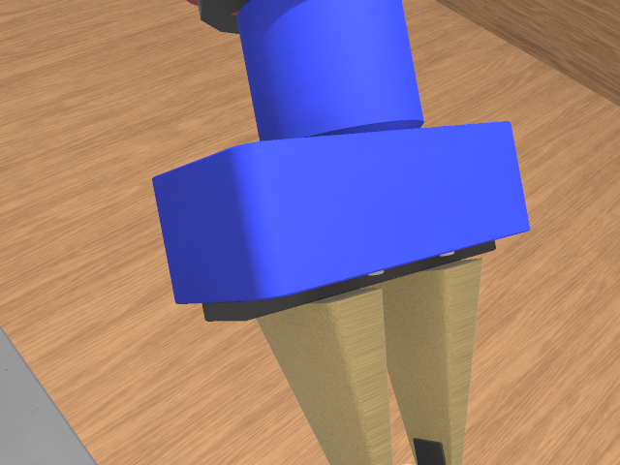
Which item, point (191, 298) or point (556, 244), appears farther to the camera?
point (556, 244)

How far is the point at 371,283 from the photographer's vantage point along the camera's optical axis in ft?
0.72

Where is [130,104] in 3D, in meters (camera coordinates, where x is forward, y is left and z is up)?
(1.697, 0.449, 0.320)

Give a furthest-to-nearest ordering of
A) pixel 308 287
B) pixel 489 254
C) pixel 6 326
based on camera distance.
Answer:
1. pixel 489 254
2. pixel 6 326
3. pixel 308 287

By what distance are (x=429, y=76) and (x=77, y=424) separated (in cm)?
141.1

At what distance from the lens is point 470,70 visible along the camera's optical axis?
6.941 ft

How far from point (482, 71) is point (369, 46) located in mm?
2041

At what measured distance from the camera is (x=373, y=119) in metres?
0.21

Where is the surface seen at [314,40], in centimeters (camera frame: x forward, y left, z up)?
(20.5, -0.1, 5.8)

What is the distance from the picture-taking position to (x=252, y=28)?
21.6cm

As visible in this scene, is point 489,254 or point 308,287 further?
point 489,254

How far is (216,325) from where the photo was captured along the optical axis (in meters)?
1.36

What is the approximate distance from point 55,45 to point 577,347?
58.62 inches

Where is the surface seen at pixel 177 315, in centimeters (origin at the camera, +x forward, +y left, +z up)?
(135.2, 26.3, -16.5)

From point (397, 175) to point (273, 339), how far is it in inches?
2.64

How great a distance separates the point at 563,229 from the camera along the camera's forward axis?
5.751 feet

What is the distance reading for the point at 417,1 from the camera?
2.31m

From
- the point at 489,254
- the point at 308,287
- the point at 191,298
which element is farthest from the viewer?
the point at 489,254

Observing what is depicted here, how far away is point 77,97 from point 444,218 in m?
1.61

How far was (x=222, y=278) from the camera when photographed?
0.19m

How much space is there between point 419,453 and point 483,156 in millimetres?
109

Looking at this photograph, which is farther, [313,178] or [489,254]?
[489,254]

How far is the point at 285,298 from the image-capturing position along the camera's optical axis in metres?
0.20
